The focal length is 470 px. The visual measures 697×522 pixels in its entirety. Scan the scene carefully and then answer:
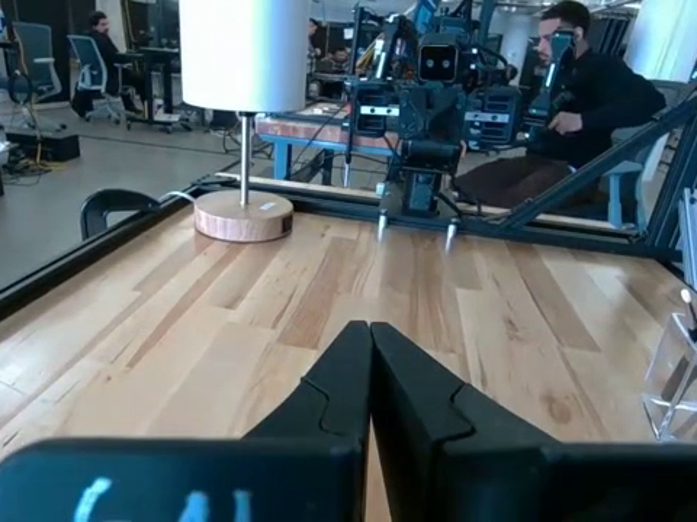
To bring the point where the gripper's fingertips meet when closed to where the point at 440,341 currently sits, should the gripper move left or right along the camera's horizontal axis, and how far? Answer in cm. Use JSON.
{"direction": "right", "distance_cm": 8.0}

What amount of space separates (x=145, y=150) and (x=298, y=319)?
14.177 ft

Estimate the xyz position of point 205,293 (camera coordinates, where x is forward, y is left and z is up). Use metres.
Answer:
(0.482, 0.148, -0.034)

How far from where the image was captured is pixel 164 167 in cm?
379.2

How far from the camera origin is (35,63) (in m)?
3.570

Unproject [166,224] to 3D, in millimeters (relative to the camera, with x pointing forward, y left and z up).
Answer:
(654, 257, 52)

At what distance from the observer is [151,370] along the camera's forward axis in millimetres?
362

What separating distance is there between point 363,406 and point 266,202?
0.638m

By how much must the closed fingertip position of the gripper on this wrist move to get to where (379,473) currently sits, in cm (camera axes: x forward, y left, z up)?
(18.5, -1.3, -11.4)

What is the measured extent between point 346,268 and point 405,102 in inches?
8.16

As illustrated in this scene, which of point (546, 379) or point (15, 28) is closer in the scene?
point (546, 379)

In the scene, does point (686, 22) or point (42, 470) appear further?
point (686, 22)

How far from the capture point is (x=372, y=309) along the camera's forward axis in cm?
49.0

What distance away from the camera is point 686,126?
2.173 ft

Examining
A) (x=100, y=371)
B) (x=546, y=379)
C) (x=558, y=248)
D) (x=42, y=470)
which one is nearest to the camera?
(x=42, y=470)

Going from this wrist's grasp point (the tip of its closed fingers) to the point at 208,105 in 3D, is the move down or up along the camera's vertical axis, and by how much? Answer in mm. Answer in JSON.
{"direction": "up", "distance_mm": 207}

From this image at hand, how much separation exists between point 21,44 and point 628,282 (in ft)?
14.035

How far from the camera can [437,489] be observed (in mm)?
62

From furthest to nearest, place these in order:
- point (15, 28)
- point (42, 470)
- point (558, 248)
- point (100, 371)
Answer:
point (15, 28)
point (558, 248)
point (100, 371)
point (42, 470)

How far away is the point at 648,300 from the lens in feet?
1.915

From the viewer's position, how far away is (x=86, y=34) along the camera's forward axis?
3872mm

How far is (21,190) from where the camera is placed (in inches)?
121.87

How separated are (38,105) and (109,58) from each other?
77.9 centimetres

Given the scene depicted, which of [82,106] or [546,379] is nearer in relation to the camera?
[546,379]

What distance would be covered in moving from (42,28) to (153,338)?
14.043ft

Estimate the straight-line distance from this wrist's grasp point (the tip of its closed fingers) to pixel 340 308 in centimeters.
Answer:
37.8

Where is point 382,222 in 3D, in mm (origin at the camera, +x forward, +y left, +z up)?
(730, -52, 59)
